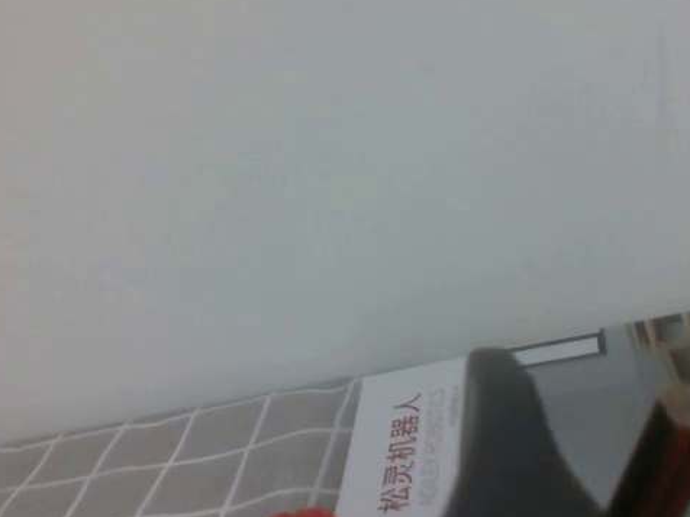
**Question:** Can you tell how far the spot at (x=180, y=481) is from the camera? Give it in inches. Roughly is fine. Digits only.
**Answer:** 17

**Question:** Give me the depth of the spot at (x=90, y=244). Give it in inches. Roughly is fine. Digits only.
**Answer:** 18

**Question:** Estimate the distance between the camera and the spot at (x=103, y=165). Give it in inches. Roughly is fine. Digits only.
**Answer:** 17

**Question:** is the spot at (x=154, y=394) behind the spot at (x=535, y=257) depth-wise
**Answer:** Yes

**Question:** Report the point-to-point distance between the spot at (x=90, y=244) and the spot at (x=154, y=394). Give it in inches. Roughly is fine. Digits only.
**Answer:** 4

**Question:** So is the spot at (x=63, y=277) further from the camera than 25 in, would you say?
**Answer:** No

**Question:** In this image, is the spot at (x=115, y=200) over 30 in away from the camera?
**Answer:** No

